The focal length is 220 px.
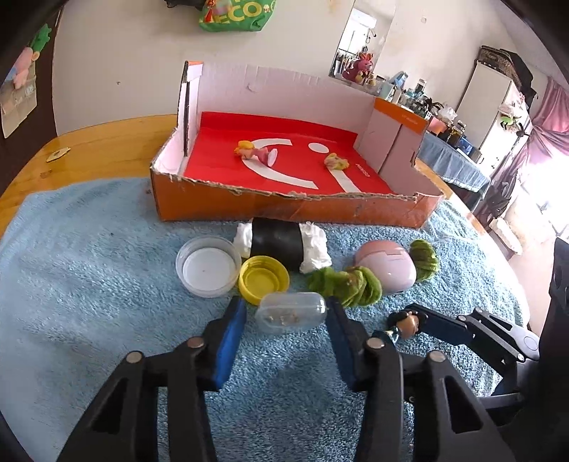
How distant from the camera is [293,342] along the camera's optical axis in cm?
11.8

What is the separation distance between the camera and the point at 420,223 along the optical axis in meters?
0.22

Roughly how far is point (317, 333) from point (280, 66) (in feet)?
4.54

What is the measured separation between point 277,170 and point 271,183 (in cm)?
3.2

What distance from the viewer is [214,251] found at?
0.14 m

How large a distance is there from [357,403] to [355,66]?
158.6 cm

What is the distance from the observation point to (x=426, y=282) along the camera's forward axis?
0.566 ft

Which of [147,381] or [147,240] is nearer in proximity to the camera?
[147,381]

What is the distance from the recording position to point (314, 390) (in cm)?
10.0

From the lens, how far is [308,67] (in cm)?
98.9

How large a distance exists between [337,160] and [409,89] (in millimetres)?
1545

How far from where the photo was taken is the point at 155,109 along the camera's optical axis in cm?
95.0

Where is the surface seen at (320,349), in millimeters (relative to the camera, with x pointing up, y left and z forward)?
(-61, -21, 118)

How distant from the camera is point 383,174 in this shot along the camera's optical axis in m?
0.29

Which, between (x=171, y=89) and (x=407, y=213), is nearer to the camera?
(x=407, y=213)

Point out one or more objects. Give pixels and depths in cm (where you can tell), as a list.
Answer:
- clear capsule (291, 312)
- cardboard box (285, 210): 15.5 cm
- blue towel (89, 284)

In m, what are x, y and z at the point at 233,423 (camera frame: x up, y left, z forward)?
(-0.089, 0.026, 0.080)

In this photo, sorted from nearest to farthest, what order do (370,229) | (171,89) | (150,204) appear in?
(150,204)
(370,229)
(171,89)
